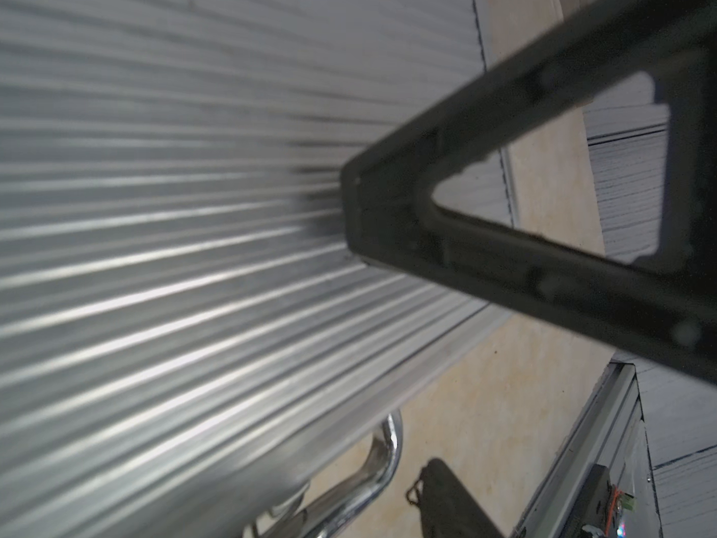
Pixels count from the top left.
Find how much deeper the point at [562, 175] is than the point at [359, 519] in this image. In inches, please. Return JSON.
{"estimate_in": 9.6}

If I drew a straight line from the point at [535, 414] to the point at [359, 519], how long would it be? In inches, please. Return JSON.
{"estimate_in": 7.5}

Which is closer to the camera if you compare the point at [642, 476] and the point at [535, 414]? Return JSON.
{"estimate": "point at [535, 414]"}

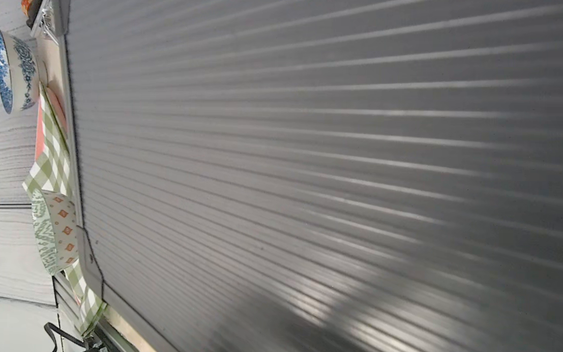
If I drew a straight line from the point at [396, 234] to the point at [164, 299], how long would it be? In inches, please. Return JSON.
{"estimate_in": 4.7}

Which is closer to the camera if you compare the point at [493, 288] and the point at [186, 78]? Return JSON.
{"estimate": "point at [493, 288]"}

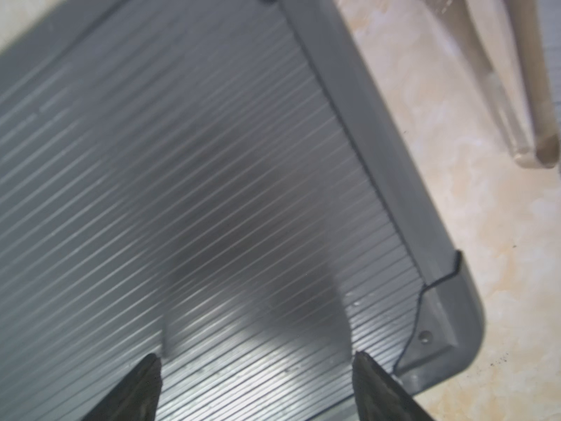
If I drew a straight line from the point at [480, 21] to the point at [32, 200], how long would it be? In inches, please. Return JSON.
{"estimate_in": 11.3}

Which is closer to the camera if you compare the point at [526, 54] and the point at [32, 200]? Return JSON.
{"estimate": "point at [32, 200]"}

